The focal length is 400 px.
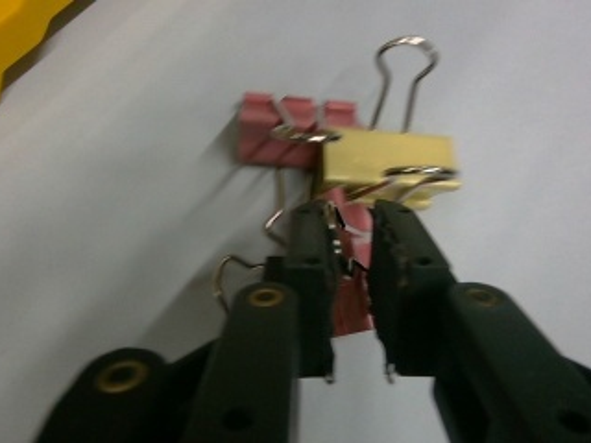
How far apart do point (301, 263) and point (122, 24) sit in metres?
0.133

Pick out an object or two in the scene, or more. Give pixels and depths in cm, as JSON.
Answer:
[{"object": "pink binder clip", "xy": [349, 305], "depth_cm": 10.3}]

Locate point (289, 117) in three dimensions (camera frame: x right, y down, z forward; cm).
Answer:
(-0.2, -3.4, 13.0)

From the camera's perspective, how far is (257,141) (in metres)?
0.133

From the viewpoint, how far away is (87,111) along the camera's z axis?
0.145 metres

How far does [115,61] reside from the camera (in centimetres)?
15.2

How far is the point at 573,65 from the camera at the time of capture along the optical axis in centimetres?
17.2

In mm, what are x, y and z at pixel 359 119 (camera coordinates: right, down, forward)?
(25, -40, 154)

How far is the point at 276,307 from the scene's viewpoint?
7.0 cm

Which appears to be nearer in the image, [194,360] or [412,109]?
[194,360]

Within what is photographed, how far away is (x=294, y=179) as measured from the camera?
0.144m

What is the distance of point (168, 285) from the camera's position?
5.16 inches

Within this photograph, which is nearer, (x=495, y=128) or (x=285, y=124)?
(x=285, y=124)

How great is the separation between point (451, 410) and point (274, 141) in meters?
0.093

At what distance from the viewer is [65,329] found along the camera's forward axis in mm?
125

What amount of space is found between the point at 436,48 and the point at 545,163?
0.065 metres

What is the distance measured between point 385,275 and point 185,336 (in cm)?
7.2

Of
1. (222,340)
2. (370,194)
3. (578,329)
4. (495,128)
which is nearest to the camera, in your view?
(222,340)
